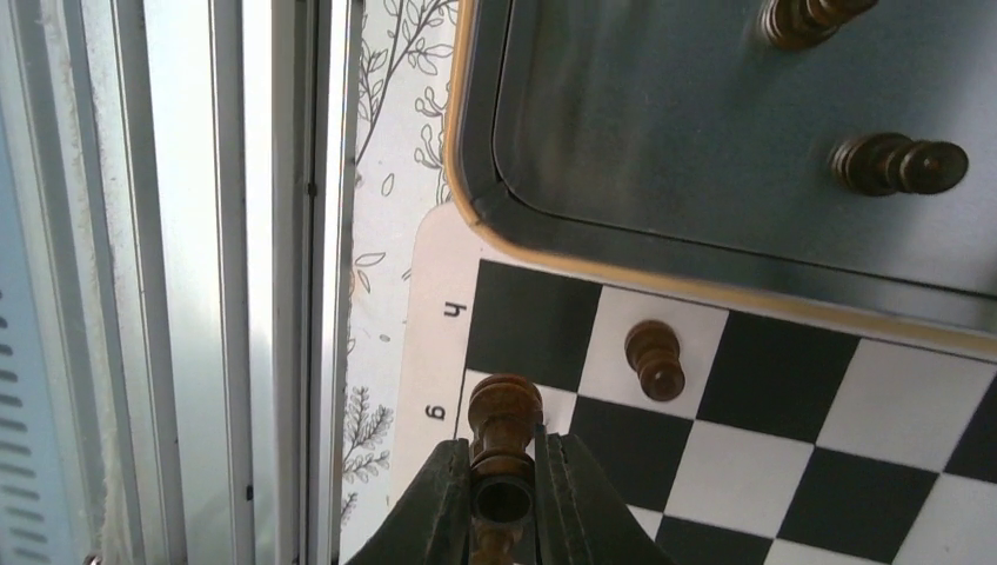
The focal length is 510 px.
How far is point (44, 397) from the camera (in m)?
0.187
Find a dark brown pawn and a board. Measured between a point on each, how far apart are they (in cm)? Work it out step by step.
Dark brown pawn: at (653, 340), depth ≈ 14.2 cm
Board: at (815, 459), depth ≈ 15.5 cm
Difference across the image ≈ 6.7 cm
Depth difference = 15.5 − 14.2 = 1.3 cm
Total distance = √(difference across the image² + depth difference²) = √(6.7² + 1.3²) = 6.8 cm
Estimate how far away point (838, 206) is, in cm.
13.1
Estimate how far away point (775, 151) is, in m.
0.130
